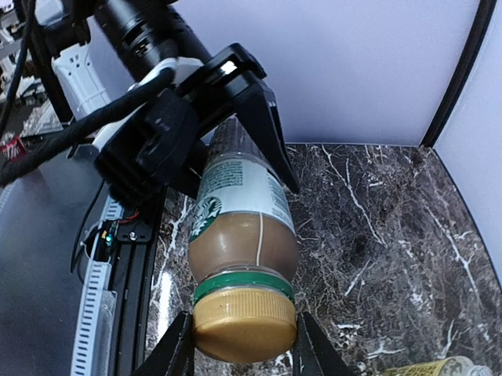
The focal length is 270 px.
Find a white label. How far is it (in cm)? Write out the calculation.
Position in the image: (236, 186)
Edge pixels: (197, 200), (284, 193)
Size in pixels = sqrt((284 - 197)**2 + (200 - 193)**2) = 87 px
Actual size ~ 4.4 cm
Distance = focal length * actual size / size in pixels = 270 * 4.4 / 87 = 13.7 cm
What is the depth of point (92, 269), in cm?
41.7
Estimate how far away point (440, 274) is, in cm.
40.5
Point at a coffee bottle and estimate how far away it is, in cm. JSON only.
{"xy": [243, 254], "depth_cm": 10.1}
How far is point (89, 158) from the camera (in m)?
0.60
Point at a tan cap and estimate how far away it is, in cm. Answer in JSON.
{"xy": [243, 324], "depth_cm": 8.0}
